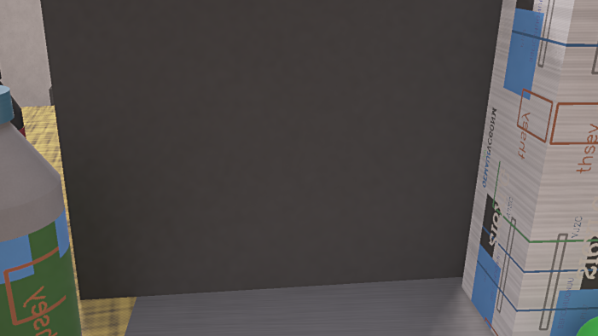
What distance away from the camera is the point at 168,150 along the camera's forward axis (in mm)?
321

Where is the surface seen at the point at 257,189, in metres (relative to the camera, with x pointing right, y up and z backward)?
(-0.026, -0.014, -0.339)

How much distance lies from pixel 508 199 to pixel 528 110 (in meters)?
0.053

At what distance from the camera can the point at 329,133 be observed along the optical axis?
333 millimetres

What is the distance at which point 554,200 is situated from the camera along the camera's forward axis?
276mm

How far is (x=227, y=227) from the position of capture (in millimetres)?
345

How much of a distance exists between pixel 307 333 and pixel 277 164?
10.2cm

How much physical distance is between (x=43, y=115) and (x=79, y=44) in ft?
1.681

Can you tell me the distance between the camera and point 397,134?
0.340 metres

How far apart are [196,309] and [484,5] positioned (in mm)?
253

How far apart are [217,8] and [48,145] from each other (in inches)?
16.54

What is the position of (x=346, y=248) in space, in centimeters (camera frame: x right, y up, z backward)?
(3.2, -5.4, -36.4)

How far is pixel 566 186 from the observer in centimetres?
27.4

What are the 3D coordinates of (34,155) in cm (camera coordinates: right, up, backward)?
(-12.4, 0.6, -25.3)

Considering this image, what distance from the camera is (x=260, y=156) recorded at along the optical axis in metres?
0.332

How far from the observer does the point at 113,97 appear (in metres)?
0.306

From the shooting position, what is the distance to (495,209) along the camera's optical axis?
1.054ft
